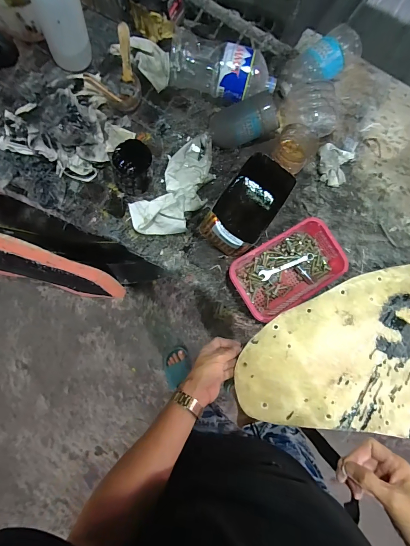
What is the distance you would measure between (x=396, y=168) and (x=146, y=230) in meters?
0.593

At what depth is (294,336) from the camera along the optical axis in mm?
515

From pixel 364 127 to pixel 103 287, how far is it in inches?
40.45

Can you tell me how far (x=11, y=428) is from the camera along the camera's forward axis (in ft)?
4.130

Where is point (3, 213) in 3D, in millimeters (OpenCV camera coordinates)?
(-888, -262, 1318)

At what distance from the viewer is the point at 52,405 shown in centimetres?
127.2

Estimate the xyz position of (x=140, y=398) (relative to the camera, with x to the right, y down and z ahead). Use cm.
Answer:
(-28.1, 54.5, 129.8)

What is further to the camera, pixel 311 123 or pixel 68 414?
pixel 68 414

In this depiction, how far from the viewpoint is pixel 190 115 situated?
68.6 cm

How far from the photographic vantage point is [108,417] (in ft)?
4.234

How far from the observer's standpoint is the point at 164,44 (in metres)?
0.678

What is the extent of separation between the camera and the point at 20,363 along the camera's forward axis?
1.290 metres

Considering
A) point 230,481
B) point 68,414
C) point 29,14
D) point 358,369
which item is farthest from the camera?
point 68,414

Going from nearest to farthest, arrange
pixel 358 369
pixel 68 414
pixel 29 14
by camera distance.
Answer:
pixel 358 369 → pixel 29 14 → pixel 68 414

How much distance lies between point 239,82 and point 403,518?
0.732 metres

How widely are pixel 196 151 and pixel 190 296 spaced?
0.789 m

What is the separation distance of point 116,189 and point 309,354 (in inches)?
19.81

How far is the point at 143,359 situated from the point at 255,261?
2.977 ft

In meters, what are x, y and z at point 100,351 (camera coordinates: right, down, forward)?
(-0.461, 0.348, 1.321)

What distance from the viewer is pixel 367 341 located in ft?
1.699

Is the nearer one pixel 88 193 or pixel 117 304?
pixel 88 193

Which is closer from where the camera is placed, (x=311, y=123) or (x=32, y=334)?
(x=311, y=123)

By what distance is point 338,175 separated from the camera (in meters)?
0.669
